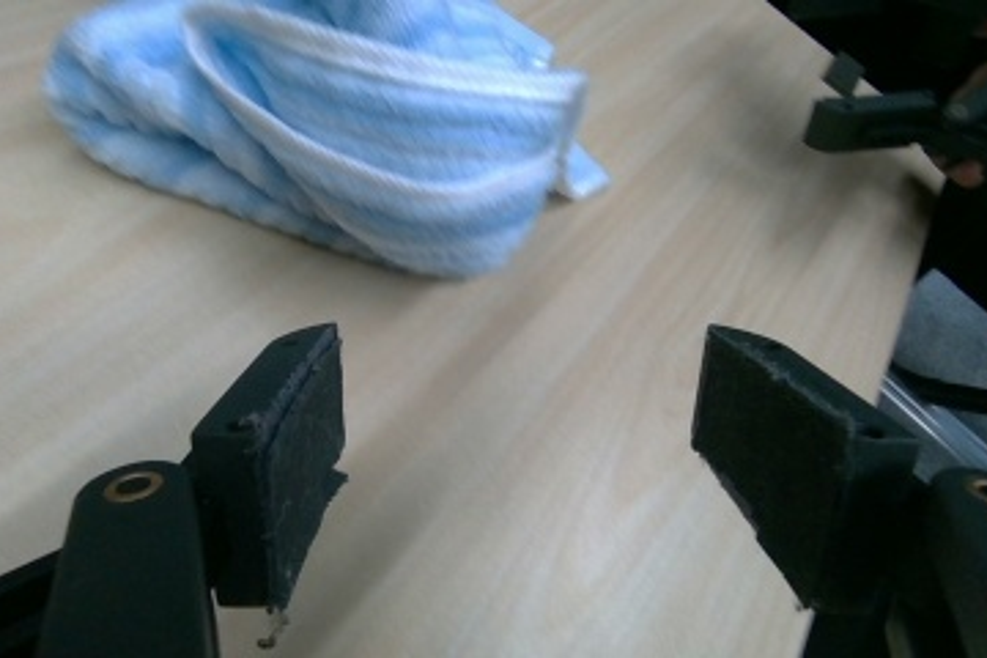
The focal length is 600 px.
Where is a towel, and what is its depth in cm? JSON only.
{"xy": [360, 122], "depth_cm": 13.3}
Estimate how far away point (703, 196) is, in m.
0.27
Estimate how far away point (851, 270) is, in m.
0.28
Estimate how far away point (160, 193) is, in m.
0.17
